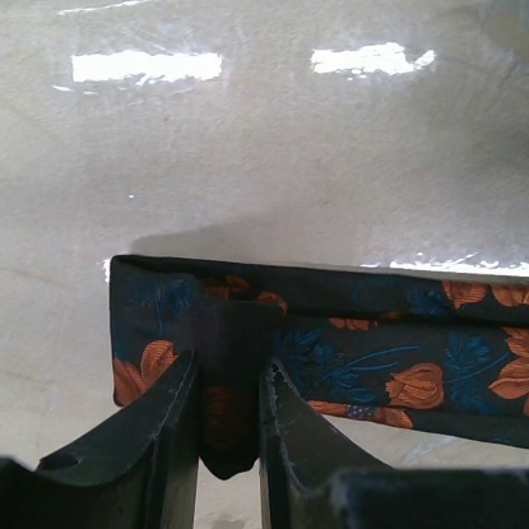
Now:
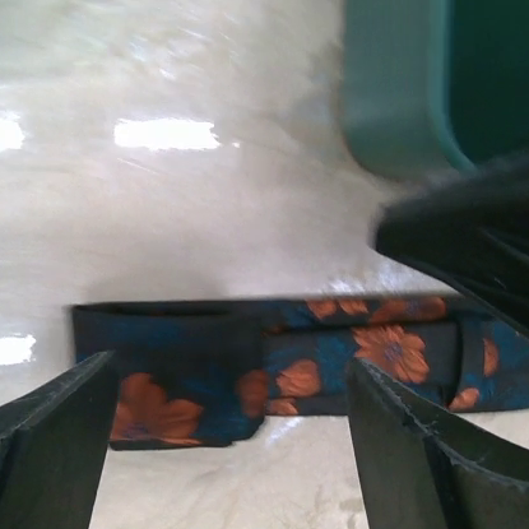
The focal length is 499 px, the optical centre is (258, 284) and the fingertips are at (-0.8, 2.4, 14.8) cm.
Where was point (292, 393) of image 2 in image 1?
[403, 402]
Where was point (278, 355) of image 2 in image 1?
[389, 351]
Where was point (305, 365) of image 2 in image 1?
[427, 370]
